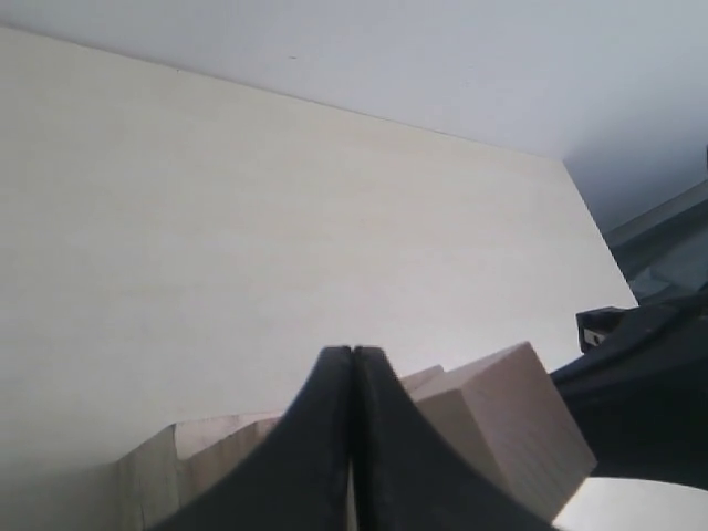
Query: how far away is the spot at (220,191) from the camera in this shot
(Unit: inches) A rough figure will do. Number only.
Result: 17
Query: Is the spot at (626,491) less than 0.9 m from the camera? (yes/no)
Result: yes
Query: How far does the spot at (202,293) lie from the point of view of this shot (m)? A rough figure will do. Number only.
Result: 0.37
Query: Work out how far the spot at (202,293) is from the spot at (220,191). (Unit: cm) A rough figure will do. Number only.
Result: 9
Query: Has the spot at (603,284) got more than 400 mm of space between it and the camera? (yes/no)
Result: yes
